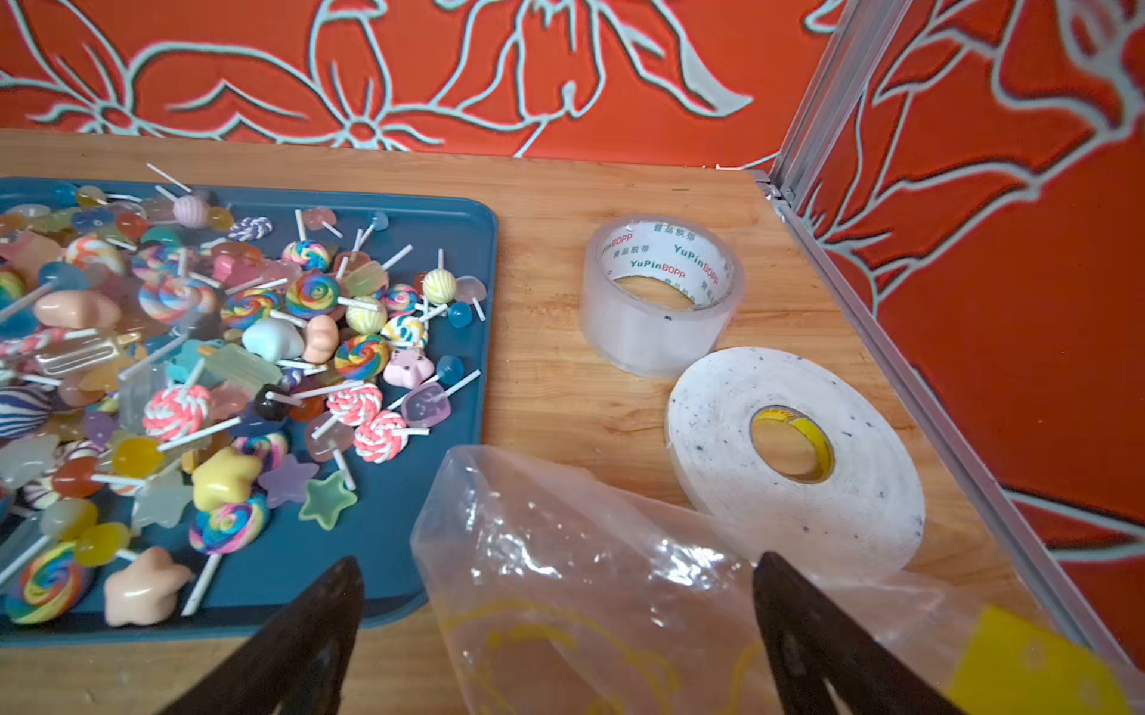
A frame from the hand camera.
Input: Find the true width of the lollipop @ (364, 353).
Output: Around 2.6 centimeters across.
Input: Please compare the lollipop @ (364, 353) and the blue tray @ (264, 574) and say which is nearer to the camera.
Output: Looks like the blue tray.
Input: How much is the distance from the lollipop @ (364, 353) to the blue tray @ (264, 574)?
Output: They're about 9.5 centimeters apart.
